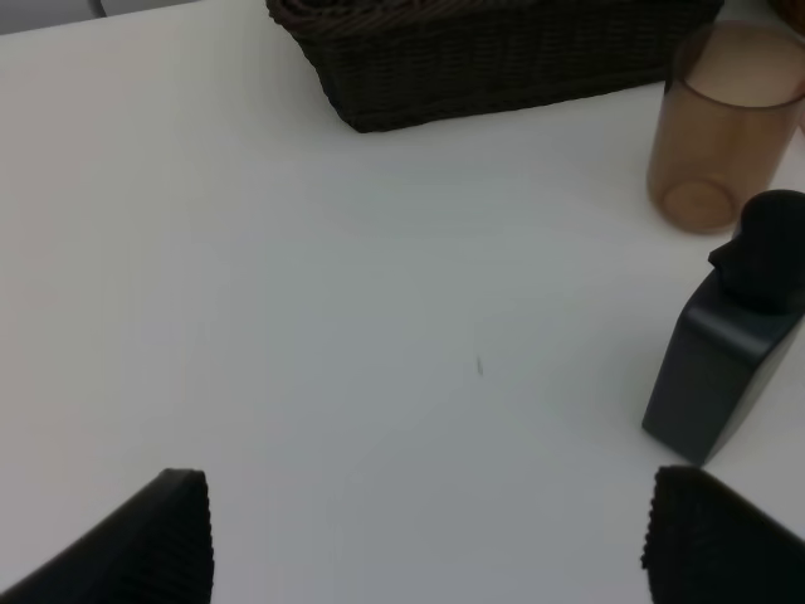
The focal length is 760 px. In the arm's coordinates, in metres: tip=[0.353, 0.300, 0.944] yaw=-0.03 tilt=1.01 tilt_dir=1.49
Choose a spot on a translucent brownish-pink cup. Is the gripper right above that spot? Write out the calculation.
Translucent brownish-pink cup: at (711, 164)
Where the gripper would land: below the image
Gap right in the image ≈ 0.160 m
Gap up in the image ≈ 0.230 m
Image right, in the arm's axes = (cos(yaw), sin(yaw)) = (cos(-0.03), sin(-0.03)) = (1.000, -0.030)
Image up, in the arm's axes = (-sin(yaw), cos(yaw)) = (0.030, 1.000)
Move = gap right × image right + gap up × image up = 0.160 × (1.000, -0.030) + 0.230 × (0.030, 1.000) = (0.167, 0.225) m
Target = tip + move = (0.353, 0.300) + (0.167, 0.225) = (0.520, 0.525) m
Distance to move = √(0.167² + 0.225²) = 0.280 m
Lined up (within 0.02 m)? 0.280 ≥ 0.02, so no
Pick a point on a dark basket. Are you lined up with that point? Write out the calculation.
Dark basket: at (400, 63)
Where the gripper would land: below the image
Gap right in the image ≈ 0.006 m
Gap up in the image ≈ 0.324 m
Image right, in the arm's axes = (cos(yaw), sin(yaw)) = (cos(-0.03), sin(-0.03)) = (1.000, -0.030)
Image up, in the arm's axes = (-sin(yaw), cos(yaw)) = (0.030, 1.000)
Move = gap right × image right + gap up × image up = 0.006 × (1.000, -0.030) + 0.324 × (0.030, 1.000) = (0.016, 0.324) m
Target = tip + move = (0.353, 0.300) + (0.016, 0.324) = (0.369, 0.624) m
Distance to move = √(0.016² + 0.324²) = 0.324 m
Lined up (within 0.02 m)? 0.324 ≥ 0.02, so no
